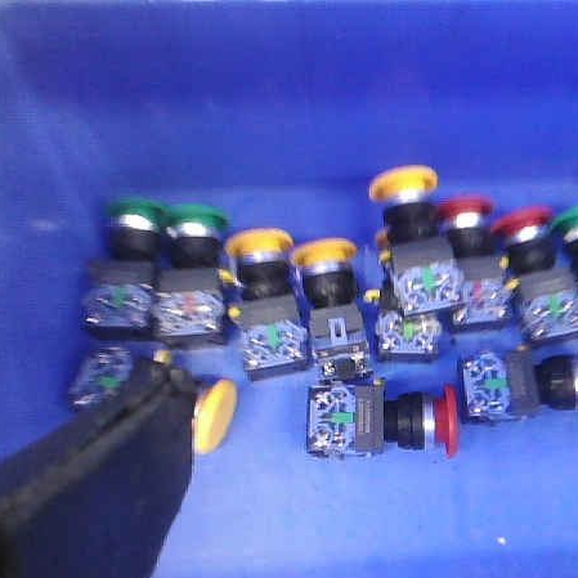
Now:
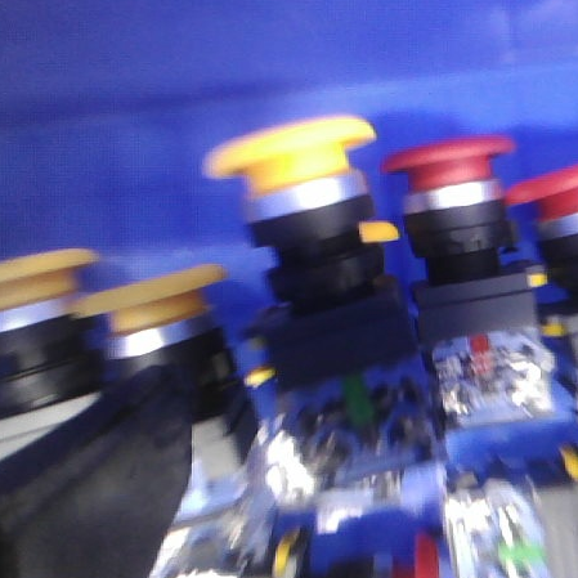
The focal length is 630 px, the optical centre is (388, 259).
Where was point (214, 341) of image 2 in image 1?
[351, 274]
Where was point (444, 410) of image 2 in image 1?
[459, 313]
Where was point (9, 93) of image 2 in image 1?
[267, 164]
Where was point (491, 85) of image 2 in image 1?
[480, 187]
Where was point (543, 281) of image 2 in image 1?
[506, 263]
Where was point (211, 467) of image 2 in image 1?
[349, 325]
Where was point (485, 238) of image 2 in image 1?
[479, 240]
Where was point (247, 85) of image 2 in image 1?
[368, 175]
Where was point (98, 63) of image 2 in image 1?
[315, 152]
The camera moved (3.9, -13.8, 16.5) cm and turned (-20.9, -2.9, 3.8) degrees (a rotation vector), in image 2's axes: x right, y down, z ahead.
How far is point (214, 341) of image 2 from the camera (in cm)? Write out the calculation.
In image 1: (351, 274)
Lens distortion: small
Corrected for the turn = (351, 274) rotated by (20.9, 2.9, -3.8) degrees = (375, 37)
Parallax in y = 37 - 341 = -304 px
Pixels from centre = 37 - 259 = -222 px
Depth = (focal length * move down - pixels from centre * move ahead) / parallax = (630 * (-13.8) - (-222) * 16.5) / (-304) = (-8694 - (-3663)) / (-304) = -5031 / (-304) = 16.5 cm
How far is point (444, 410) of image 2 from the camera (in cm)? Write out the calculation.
In image 1: (459, 313)
Lens distortion: small
Corrected for the turn = (459, 313) rotated by (20.9, 2.9, -3.8) degrees = (491, 72)
Parallax in y = 72 - 410 = -338 px
Pixels from centre = 72 - 259 = -187 px
Depth = (focal length * move down - pixels from centre * move ahead) / parallax = (630 * (-13.8) - (-187) * 16.5) / (-338) = (-8694 - (-3085.5)) / (-338) = -5608.5 / (-338) = 16.6 cm
